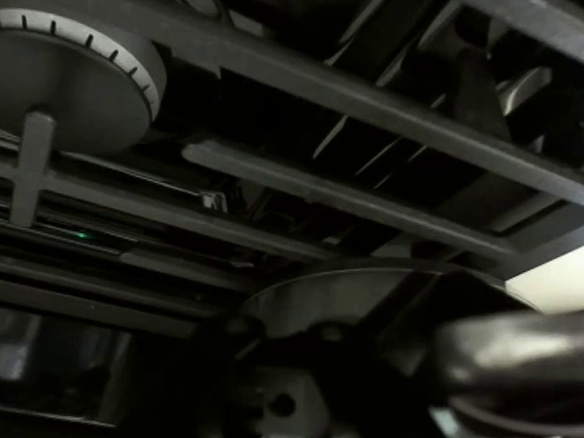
- Relative to the camera, is the spot at pixel x=101, y=13 farther off than the spot at pixel x=301, y=405?
- yes
- Could you check which is nearer to the camera, the spot at pixel x=198, y=252 or the spot at pixel x=374, y=109? Use a full sentence.
- The nearer to the camera, of the spot at pixel x=198, y=252 and the spot at pixel x=374, y=109, is the spot at pixel x=374, y=109.
- What's nearer the camera in this picture, the spot at pixel x=354, y=200 or the spot at pixel x=552, y=278? Use a full sentence.
- Of the spot at pixel x=354, y=200 and the spot at pixel x=552, y=278, the shallower in depth is the spot at pixel x=354, y=200.
